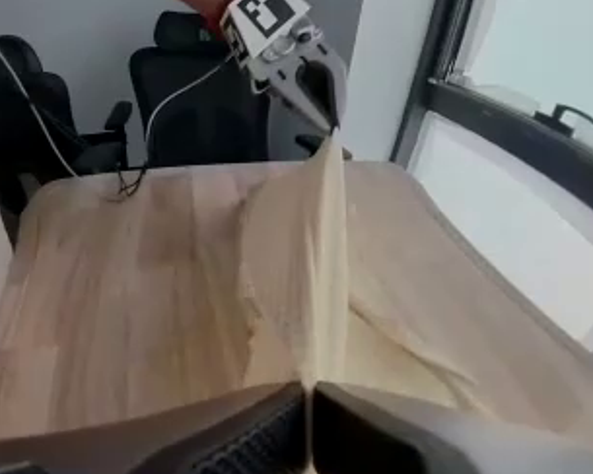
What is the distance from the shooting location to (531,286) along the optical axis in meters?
0.66

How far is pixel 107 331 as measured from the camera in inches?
10.41

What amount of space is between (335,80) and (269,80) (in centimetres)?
8.3

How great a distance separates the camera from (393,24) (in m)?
0.75

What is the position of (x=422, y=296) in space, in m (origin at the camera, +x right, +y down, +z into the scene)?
(0.165, 0.078, 0.359)

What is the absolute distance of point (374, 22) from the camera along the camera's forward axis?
0.74 m

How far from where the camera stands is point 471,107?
0.75 m

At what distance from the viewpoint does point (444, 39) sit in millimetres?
767

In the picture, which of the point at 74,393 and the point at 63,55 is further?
the point at 63,55

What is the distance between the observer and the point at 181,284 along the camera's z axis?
1.076ft

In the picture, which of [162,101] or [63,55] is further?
[63,55]

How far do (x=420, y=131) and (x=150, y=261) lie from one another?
0.99m

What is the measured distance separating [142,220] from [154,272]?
0.12 metres

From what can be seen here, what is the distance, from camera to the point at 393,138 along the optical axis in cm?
101.4

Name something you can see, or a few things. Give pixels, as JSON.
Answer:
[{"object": "cloth", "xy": [319, 261]}]

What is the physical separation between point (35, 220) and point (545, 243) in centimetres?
108.0

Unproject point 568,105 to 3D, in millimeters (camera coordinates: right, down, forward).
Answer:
(666, -325, 519)

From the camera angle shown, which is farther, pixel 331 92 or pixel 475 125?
pixel 475 125
